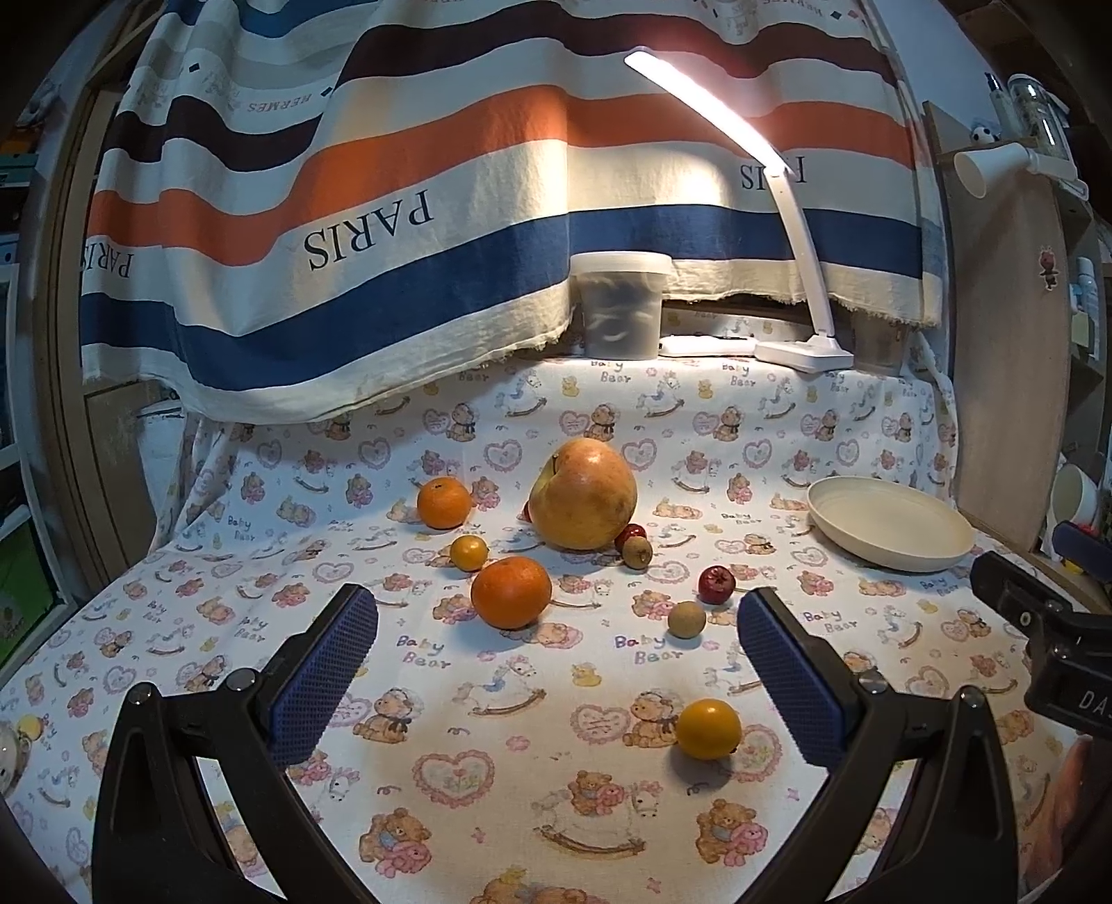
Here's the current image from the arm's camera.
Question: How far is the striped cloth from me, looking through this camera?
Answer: 11.6 inches

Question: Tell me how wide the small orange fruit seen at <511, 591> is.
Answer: 1.9 inches

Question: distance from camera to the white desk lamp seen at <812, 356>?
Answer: 14.7 inches

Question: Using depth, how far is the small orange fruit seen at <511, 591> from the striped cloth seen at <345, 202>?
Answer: 13.8 inches

